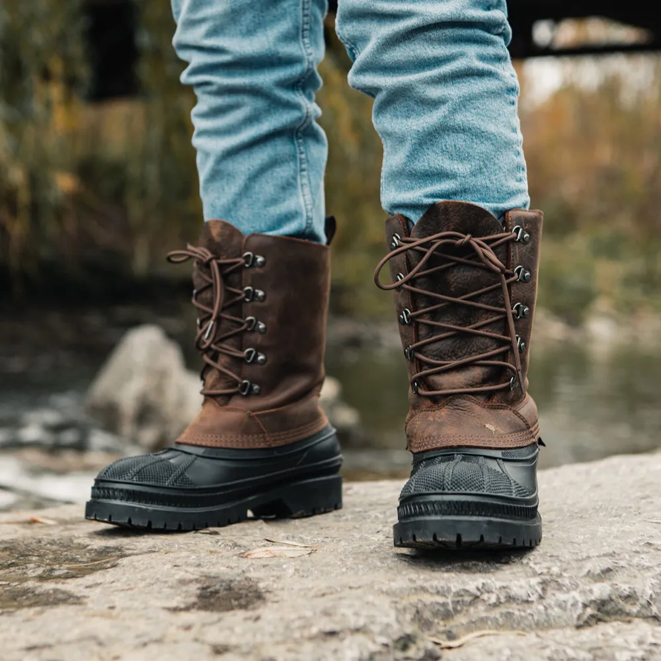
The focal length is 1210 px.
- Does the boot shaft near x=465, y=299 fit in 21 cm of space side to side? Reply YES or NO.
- YES
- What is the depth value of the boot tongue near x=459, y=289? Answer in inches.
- 38.6 in
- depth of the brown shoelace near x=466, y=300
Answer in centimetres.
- 97.8 cm
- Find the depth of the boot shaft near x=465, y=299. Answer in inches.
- 38.5 in
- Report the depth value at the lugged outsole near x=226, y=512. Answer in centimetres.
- 108.2 cm
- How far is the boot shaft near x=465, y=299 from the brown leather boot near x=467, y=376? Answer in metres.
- 0.062 m
